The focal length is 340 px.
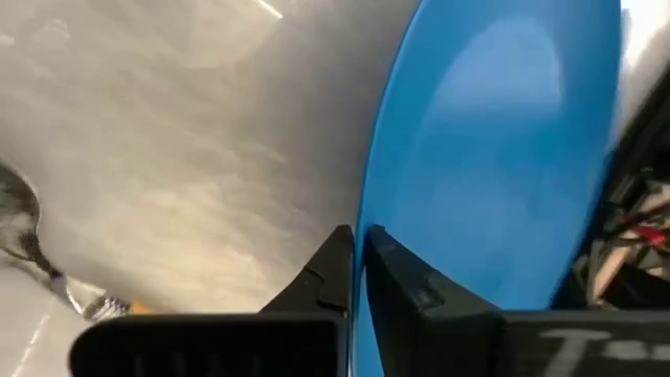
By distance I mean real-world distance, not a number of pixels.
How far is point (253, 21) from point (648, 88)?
0.336m

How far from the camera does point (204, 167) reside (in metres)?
0.121

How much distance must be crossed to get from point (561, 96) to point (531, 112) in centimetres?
2.7

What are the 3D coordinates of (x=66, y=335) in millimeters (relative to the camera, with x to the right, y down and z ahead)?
(-95, 52, 119)

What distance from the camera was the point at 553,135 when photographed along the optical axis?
0.185m

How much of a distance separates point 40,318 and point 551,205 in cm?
25.4

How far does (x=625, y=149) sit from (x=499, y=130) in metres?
0.207

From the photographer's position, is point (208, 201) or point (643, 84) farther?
point (643, 84)

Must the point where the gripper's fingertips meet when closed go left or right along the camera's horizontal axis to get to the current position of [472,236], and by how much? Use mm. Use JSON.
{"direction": "right", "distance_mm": 59}

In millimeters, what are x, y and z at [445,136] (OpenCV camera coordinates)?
(45, -21, 136)

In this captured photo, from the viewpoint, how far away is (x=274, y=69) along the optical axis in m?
0.120

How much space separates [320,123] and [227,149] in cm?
3.8

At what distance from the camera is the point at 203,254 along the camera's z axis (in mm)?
133

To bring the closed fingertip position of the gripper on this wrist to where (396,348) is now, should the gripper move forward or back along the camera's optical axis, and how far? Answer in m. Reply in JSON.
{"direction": "back", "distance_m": 0.038}

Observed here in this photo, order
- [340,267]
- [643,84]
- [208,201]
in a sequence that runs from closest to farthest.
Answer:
[340,267], [208,201], [643,84]

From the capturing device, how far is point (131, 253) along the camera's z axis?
11.9cm

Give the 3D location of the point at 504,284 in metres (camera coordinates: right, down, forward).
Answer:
(0.101, 0.056, 0.200)

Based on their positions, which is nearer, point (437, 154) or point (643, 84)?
point (437, 154)

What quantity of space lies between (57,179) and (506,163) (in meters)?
0.181

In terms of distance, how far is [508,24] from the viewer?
0.439 ft

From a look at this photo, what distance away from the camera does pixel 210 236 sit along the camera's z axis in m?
0.132

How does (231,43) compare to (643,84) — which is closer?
(231,43)

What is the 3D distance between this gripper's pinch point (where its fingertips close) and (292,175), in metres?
0.048

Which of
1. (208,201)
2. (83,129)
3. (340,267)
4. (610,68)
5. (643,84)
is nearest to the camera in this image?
(340,267)

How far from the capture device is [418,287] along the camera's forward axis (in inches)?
2.60

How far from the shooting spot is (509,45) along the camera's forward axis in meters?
0.139

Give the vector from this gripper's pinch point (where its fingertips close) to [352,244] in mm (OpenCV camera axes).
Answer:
(-6, -4, -18)
